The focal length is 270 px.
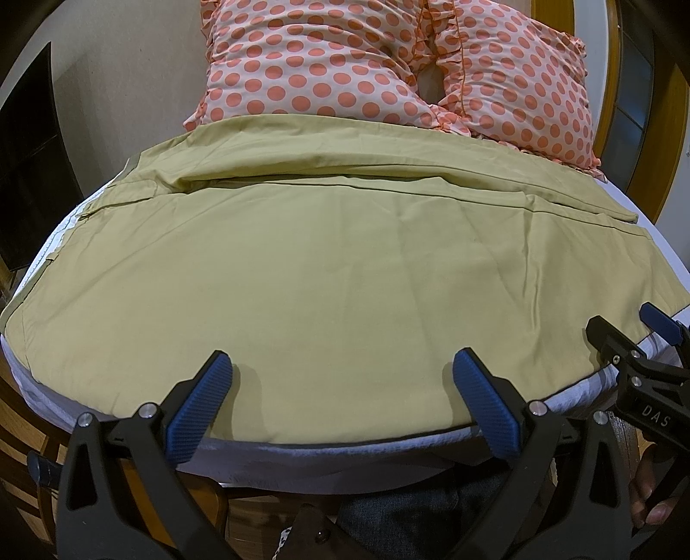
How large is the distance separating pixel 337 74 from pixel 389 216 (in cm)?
33.2

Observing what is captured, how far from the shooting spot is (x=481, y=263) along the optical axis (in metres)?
0.157

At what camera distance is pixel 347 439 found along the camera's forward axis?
90mm

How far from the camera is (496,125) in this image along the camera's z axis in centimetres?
35.9

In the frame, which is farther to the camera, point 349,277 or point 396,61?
point 396,61

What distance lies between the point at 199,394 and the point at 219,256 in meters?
0.106

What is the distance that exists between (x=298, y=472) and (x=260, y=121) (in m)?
0.429

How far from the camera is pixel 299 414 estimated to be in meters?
0.097

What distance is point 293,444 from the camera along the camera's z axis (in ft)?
0.289

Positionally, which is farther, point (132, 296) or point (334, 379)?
point (132, 296)

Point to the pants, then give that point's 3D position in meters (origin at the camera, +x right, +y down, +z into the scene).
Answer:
(345, 280), at (0.001, 0.000, 0.148)

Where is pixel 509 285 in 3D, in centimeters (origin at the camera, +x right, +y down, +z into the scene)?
(10.4, 0.3, 14.3)

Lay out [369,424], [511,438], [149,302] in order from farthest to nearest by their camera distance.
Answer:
[149,302] → [369,424] → [511,438]

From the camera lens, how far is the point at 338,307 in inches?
5.30

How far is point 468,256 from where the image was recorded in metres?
0.162

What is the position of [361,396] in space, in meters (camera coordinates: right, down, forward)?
(0.007, 0.048, 0.103)

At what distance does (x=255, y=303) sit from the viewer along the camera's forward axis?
0.447 feet

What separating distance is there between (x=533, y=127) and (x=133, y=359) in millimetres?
627
